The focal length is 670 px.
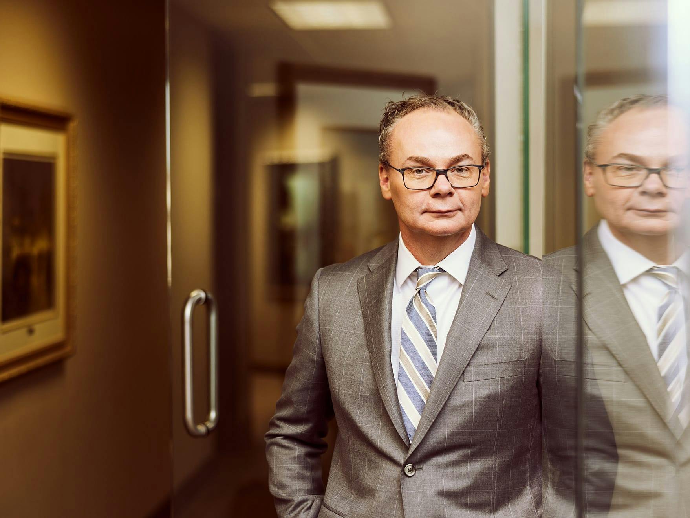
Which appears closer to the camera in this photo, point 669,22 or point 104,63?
point 669,22

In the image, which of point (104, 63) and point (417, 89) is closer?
point (417, 89)

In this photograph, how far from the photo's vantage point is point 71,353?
106 inches

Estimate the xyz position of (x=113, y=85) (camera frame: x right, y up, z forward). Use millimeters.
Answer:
(-1031, 773, 2968)

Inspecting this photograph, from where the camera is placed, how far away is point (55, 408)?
2.63 meters

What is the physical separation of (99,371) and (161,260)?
24.7 inches

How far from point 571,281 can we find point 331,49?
97 cm

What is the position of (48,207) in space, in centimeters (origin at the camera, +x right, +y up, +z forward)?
(-113, 20, 254)

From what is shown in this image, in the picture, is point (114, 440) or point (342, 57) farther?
point (114, 440)

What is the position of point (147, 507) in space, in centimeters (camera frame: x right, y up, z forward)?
(-94, -118, 316)

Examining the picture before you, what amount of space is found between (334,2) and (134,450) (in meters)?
2.36

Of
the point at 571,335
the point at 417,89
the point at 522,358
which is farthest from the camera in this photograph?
the point at 417,89

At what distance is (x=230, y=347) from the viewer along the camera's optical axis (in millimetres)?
1714

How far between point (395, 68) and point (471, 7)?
208mm

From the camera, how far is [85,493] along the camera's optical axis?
2780mm

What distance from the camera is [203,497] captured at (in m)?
1.73

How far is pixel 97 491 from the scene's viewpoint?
2850mm

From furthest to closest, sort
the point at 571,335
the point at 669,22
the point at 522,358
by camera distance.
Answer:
1. the point at 522,358
2. the point at 571,335
3. the point at 669,22

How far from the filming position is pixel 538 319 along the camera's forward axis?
3.49ft

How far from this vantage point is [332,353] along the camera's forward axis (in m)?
1.20

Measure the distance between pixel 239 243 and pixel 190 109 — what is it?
0.36 m

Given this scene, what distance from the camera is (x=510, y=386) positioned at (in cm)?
106

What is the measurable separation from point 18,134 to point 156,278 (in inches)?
41.2
